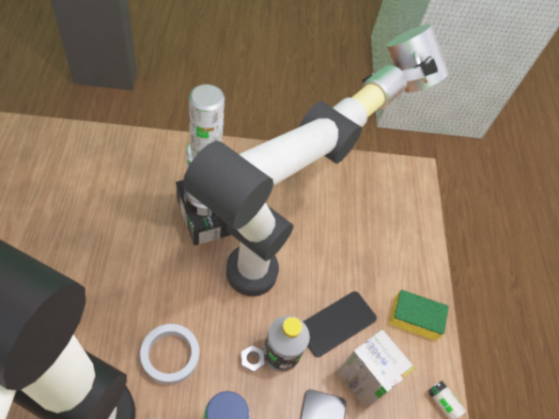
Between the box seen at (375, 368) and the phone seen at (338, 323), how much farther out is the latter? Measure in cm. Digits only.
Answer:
15.7
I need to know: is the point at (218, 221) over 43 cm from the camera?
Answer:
yes
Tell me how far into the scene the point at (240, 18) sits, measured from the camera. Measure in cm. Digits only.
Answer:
245.2
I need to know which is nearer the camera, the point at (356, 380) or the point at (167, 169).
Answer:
point at (356, 380)
